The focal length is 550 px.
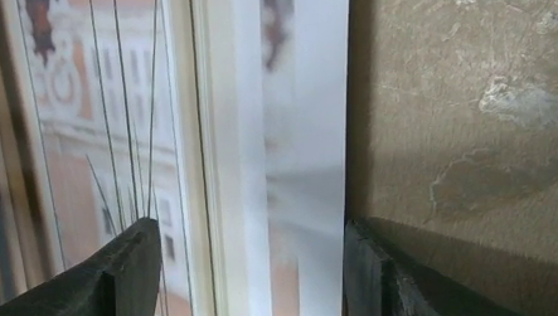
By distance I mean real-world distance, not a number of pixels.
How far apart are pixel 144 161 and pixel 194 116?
0.123ft

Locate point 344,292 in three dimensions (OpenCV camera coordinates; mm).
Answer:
(19, 39, 160)

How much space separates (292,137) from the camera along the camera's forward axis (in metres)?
0.16

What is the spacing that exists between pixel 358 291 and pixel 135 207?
11.6cm

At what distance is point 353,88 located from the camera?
140mm

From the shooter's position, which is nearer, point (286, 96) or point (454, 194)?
point (454, 194)

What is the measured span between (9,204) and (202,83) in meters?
0.19

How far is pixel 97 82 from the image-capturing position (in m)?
0.21

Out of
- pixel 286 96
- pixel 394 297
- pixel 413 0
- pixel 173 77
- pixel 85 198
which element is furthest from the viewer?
pixel 85 198

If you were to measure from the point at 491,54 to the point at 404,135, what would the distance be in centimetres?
2.8

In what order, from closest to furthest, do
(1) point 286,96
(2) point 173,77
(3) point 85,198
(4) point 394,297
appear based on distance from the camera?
(4) point 394,297 → (1) point 286,96 → (2) point 173,77 → (3) point 85,198

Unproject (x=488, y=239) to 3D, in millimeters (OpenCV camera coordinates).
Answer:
(48, 19, 128)

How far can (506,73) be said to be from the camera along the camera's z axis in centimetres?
11.6

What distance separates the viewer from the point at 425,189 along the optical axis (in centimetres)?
13.5

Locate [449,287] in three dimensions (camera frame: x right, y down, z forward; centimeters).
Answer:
(3.0, 2.3, 9.6)

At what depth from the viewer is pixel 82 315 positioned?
82 mm

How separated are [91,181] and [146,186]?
41 millimetres

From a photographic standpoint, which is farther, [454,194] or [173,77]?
[173,77]

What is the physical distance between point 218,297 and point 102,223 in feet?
0.24

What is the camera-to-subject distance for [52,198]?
26.5 cm

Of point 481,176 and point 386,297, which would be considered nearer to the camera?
point 386,297

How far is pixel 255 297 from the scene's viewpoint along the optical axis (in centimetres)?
18.4

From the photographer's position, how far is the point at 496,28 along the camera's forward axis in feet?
0.38
